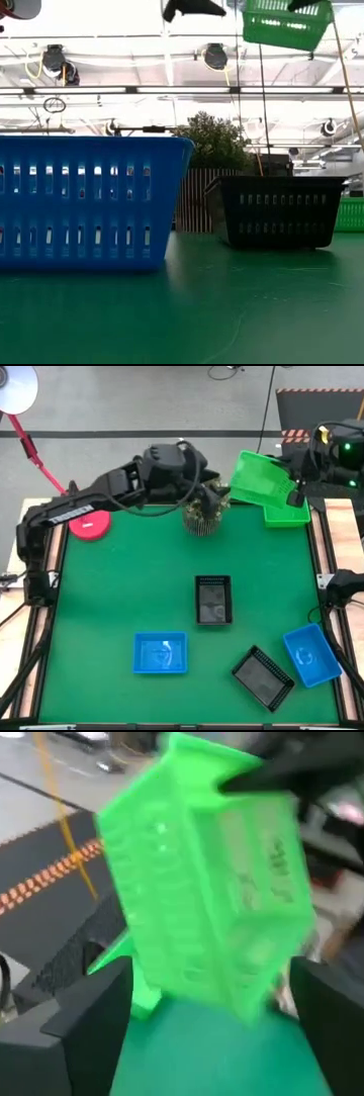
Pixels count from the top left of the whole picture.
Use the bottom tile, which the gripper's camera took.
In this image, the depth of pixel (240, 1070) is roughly 48.8cm.
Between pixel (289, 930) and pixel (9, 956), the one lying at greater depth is pixel (9, 956).
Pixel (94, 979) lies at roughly 8.7cm from the camera.
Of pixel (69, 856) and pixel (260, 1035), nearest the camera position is pixel (260, 1035).
